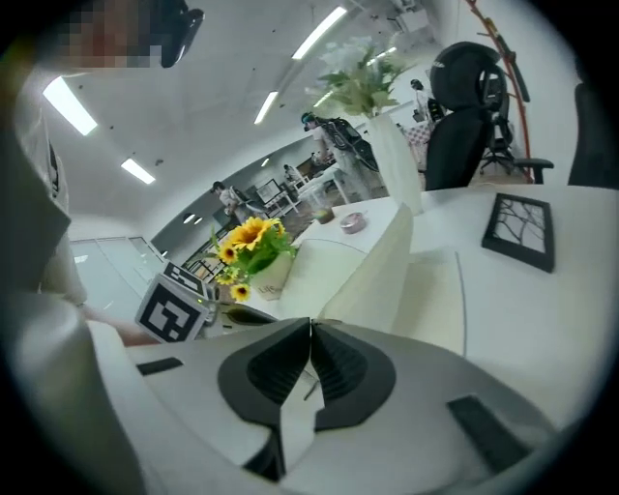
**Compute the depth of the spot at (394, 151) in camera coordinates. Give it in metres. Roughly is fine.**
0.21 metres.

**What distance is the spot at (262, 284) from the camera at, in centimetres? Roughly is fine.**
29 centimetres.

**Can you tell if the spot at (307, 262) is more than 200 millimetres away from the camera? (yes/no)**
Yes.

